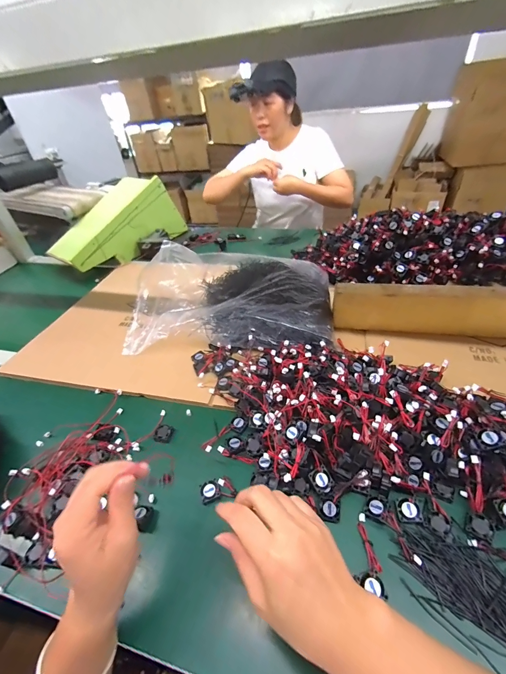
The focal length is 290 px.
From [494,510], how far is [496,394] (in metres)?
0.18

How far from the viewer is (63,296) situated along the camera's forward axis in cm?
103.0

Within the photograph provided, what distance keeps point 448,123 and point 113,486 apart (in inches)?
103.92

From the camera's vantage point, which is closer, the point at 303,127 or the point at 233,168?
the point at 303,127

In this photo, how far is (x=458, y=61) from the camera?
5.755ft

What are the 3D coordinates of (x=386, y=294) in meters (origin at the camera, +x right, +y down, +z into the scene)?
(0.244, -0.078, 0.534)

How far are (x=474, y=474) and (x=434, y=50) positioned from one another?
250.4 cm

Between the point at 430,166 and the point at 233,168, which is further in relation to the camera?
the point at 430,166

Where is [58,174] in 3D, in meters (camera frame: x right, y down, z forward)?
(-0.820, -0.688, 1.231)

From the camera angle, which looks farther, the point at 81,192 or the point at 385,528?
the point at 81,192

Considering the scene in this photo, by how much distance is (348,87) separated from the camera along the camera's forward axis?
204.5 centimetres

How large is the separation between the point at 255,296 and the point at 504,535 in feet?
1.57

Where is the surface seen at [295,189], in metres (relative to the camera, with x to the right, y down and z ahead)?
(0.156, -0.536, 1.061)

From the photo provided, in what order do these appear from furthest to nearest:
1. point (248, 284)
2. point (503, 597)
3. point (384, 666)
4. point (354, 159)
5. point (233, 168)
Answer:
point (354, 159), point (233, 168), point (248, 284), point (503, 597), point (384, 666)

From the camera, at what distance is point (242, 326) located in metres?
0.54

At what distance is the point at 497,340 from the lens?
1.736 feet

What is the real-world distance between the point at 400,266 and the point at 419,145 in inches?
83.51

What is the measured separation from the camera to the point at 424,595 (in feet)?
0.97

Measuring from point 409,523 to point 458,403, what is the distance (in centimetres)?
18.3

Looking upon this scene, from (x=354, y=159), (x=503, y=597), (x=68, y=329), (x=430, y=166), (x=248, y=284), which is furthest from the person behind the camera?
(x=354, y=159)

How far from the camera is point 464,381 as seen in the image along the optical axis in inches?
18.49

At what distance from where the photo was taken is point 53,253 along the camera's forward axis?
941mm

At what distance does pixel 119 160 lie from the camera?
1.49 metres
